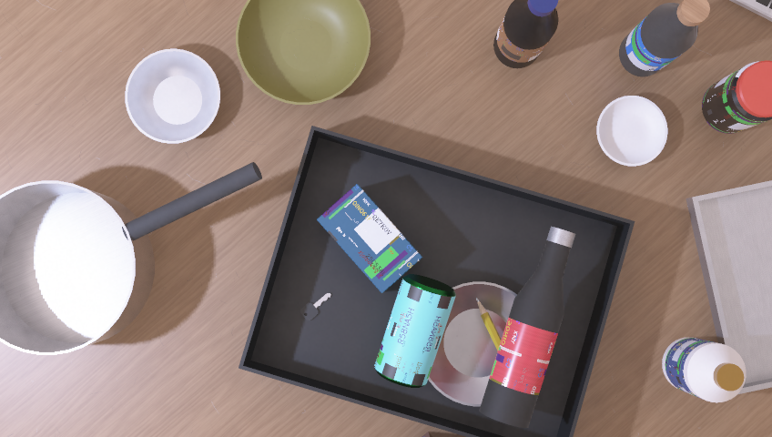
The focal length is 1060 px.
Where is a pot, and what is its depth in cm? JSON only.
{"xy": [82, 260], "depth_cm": 132.4}
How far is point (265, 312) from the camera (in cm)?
132.2
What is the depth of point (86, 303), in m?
1.322
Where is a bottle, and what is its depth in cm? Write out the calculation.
Position in the image: (662, 36)
Endpoints: (648, 15), (682, 52)
Apparent size = sqrt((682 - 648)**2 + (52 - 15)**2) = 50 px
True size ~ 5.6 cm
Depth = focal length * true size / apparent size = 1060 * 5.6 / 50 = 118.7 cm
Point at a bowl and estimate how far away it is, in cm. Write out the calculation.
Position in the image: (172, 96)
Endpoints: (125, 96), (219, 96)
Apparent size = 219 - 125 = 94 px
True size ~ 11.6 cm
Depth = focal length * true size / apparent size = 1060 * 11.6 / 94 = 130.8 cm
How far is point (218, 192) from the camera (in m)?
1.196
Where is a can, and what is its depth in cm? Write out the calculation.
Position in the image: (414, 330)
Endpoints: (397, 383), (432, 278)
Apparent size = sqrt((432 - 397)**2 + (383 - 278)**2) = 111 px
True size ~ 13.0 cm
Depth = focal length * true size / apparent size = 1060 * 13.0 / 111 = 124.1 cm
